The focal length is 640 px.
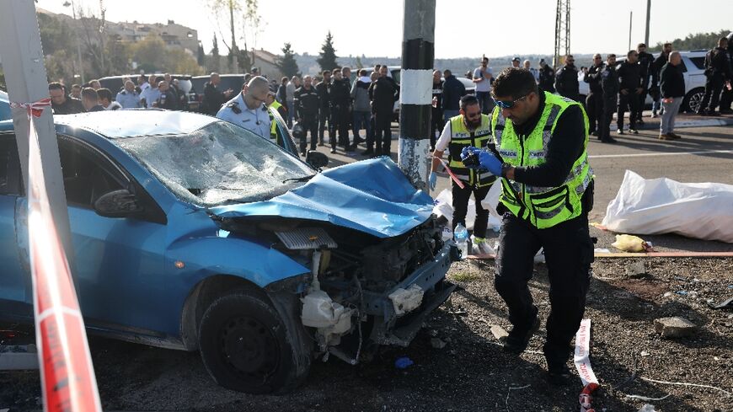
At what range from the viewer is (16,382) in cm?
391

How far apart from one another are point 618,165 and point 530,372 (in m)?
8.25

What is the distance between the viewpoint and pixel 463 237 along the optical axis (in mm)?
6121

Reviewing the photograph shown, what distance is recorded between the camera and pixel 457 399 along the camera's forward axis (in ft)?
11.7

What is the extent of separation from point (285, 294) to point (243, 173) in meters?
1.22

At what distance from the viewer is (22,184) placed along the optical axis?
13.6ft

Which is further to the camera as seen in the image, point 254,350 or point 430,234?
point 430,234

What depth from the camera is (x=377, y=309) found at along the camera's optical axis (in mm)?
3570

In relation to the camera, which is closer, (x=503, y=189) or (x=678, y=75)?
(x=503, y=189)

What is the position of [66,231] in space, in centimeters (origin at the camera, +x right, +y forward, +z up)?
(-174, 374, -15)

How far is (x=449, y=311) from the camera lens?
4.88 m

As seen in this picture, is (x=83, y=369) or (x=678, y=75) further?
(x=678, y=75)

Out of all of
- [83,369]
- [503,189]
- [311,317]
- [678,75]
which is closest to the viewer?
[83,369]

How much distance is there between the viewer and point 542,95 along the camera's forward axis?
3742 millimetres

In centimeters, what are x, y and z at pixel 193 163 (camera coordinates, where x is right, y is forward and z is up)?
(-113, 422, 28)

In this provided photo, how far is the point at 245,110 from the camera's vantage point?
6.50 m

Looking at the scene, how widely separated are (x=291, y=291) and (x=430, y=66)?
281 cm

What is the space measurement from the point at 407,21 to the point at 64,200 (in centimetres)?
308

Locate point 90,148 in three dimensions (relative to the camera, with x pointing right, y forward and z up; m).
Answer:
(-1.72, 4.02, 0.36)

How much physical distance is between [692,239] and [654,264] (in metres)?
1.13

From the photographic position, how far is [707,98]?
17234mm

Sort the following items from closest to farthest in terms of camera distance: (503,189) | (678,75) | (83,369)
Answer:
(83,369) → (503,189) → (678,75)

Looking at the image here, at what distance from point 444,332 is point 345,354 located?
109 cm
